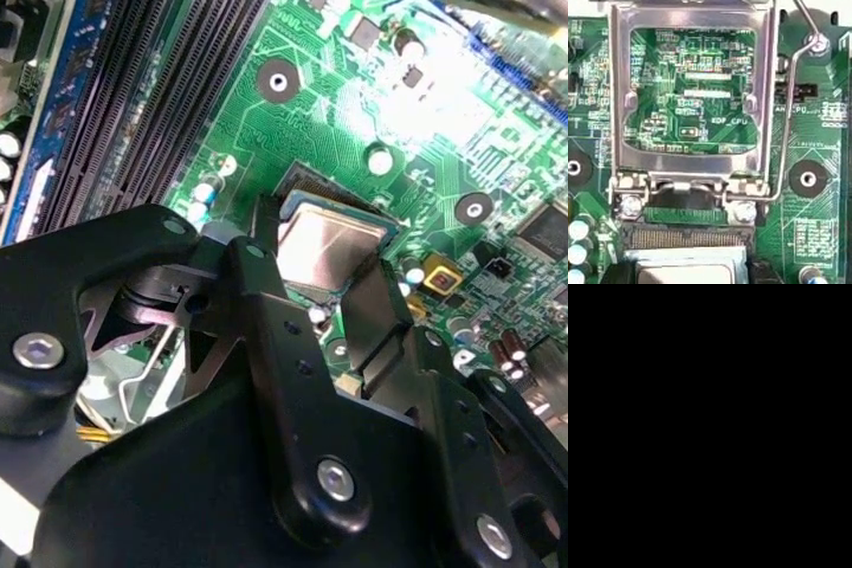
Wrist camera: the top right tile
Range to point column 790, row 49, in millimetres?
I'd say 170mm.

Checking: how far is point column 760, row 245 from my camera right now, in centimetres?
It's 17.3cm away.

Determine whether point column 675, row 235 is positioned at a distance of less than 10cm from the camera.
Nope.

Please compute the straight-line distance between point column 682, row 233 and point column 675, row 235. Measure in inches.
Roughly 0.1in.

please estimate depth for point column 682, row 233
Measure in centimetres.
Somewhere near 16.8cm.

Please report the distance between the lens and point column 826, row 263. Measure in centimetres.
I'd estimate 17.5cm.

